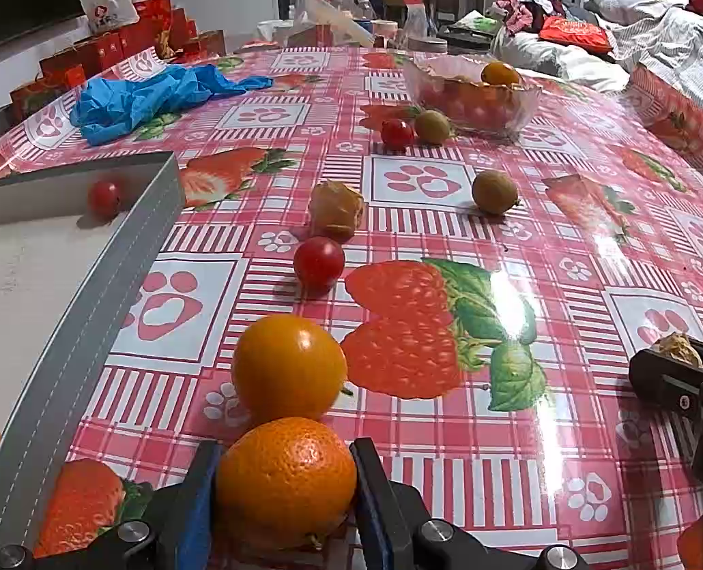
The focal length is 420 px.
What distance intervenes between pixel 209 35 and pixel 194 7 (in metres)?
1.722

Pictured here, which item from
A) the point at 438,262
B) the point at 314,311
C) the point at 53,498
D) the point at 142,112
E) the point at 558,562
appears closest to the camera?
the point at 558,562

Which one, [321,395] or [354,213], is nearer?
[321,395]

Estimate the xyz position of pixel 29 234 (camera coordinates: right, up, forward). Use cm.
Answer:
(-20.3, 4.0, 21.3)

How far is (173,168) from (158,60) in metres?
0.509

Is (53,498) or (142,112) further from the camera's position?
(142,112)

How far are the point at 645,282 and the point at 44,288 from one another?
0.327 meters

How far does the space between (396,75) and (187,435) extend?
1.603 feet

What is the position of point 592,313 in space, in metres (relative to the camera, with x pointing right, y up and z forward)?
(0.116, -0.009, 0.179)

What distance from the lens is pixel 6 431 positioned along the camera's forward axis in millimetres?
84

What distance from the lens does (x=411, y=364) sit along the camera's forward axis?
15.4cm

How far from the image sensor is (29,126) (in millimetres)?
316

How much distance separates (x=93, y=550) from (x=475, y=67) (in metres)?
0.451

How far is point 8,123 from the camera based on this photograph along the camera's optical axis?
52.85 inches

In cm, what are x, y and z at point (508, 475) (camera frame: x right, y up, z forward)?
(5.3, -5.9, 12.1)

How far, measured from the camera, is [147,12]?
1901 mm

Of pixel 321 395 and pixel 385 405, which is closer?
pixel 321 395

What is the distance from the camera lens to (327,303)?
17.6 cm

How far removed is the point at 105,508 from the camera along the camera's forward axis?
104mm

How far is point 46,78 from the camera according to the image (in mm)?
1271

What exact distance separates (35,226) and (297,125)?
8.45 inches

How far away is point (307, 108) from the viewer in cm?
37.1

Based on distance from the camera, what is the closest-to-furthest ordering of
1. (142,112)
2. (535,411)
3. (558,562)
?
(558,562)
(535,411)
(142,112)
